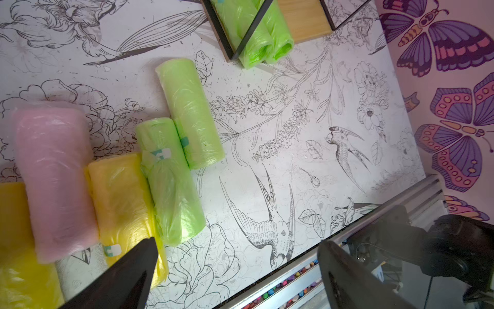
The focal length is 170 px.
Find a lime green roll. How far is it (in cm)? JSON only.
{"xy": [235, 12], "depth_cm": 25.0}
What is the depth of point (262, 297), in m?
0.267
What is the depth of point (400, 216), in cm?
40.1
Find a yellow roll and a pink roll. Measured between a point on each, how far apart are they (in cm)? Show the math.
Yellow roll: pixel (121, 193), depth ≈ 17.6 cm
Pink roll: pixel (54, 152), depth ≈ 16.2 cm
Offset in the image plane ≈ 6.6 cm
Depth offset = 17.6 − 16.2 = 1.4 cm
Straight-line distance = √(offset in the image plane² + depth offset²) = √(6.6² + 1.4²) = 6.7 cm
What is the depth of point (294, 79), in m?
0.350
